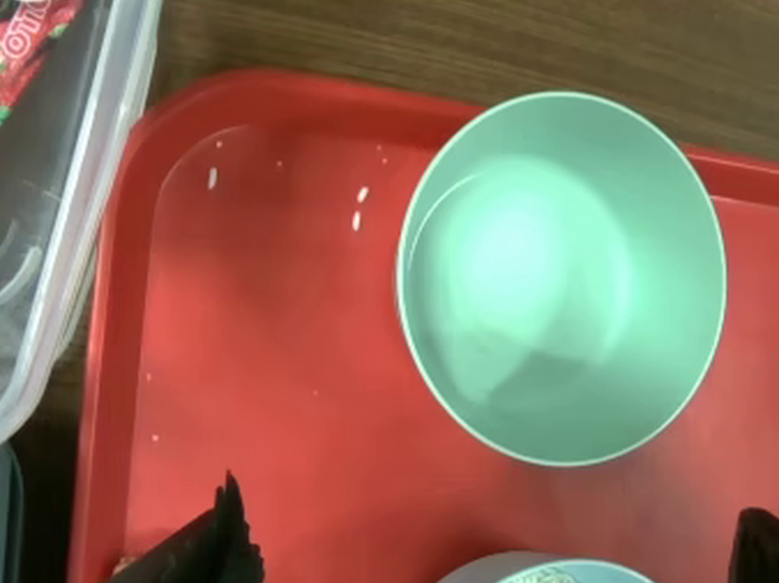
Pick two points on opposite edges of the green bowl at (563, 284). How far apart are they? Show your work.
Actual span ≈ 12.4 cm
Edge pixels: (561, 93), (561, 464)
Span in the image = 464 - 93 = 371 px
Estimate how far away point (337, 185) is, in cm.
25.8
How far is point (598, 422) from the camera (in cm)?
27.2
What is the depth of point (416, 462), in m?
0.267
